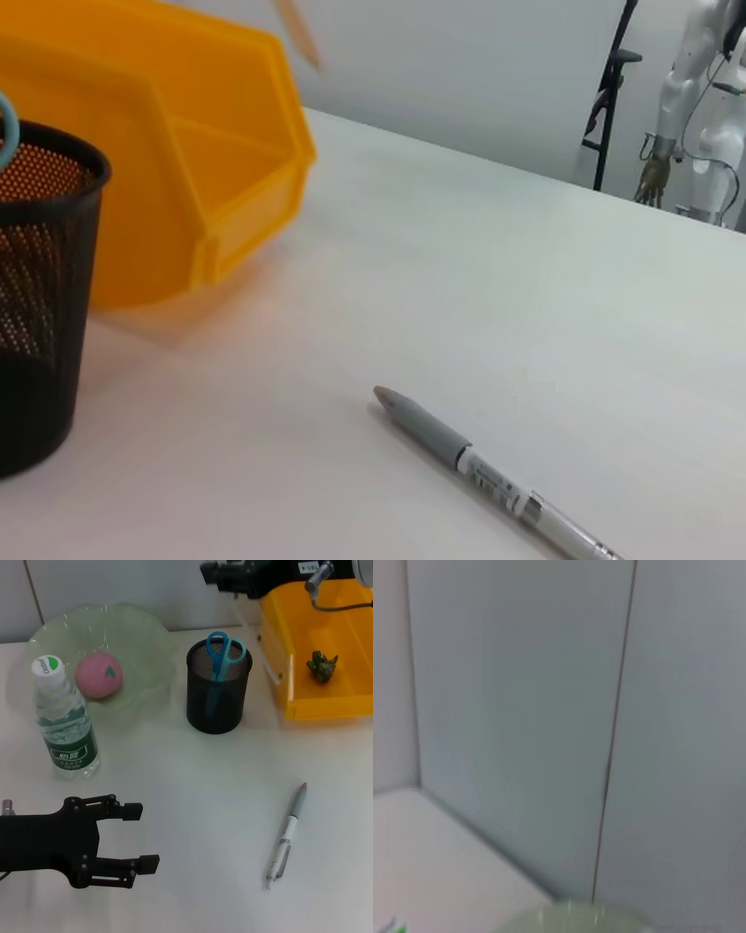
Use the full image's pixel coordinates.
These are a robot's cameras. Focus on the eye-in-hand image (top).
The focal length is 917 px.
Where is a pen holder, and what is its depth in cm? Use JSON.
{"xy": [26, 305], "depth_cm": 29.7}
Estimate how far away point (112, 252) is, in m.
0.415
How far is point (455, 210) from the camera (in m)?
0.682
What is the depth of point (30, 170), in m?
0.347
